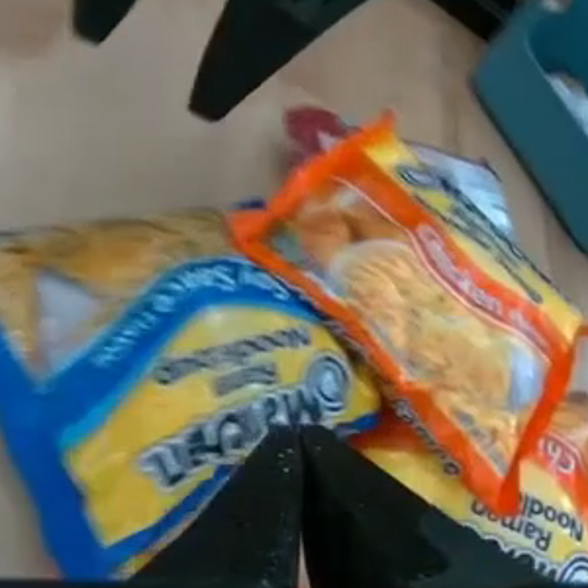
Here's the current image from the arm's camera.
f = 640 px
Prompt: If a robot asked for the item further right, in the camera's view, chose wrongly, which did it take, the orange chicken packet located at (x=428, y=289) or the blue-and-yellow packet located at (x=144, y=349)?
Options: the blue-and-yellow packet | the orange chicken packet
Response: the blue-and-yellow packet

Prompt: Measuring horizontal pixel position from the image's left edge, is the blue-and-yellow packet located at (x=144, y=349) nearer to that edge than the orange chicken packet located at (x=428, y=289)?
Options: yes | no
Response: yes

Prompt: On a centred gripper, which side is a bumper pad against the teal bin located at (x=579, y=36) least needed, left or right?
Options: right | left
Response: left

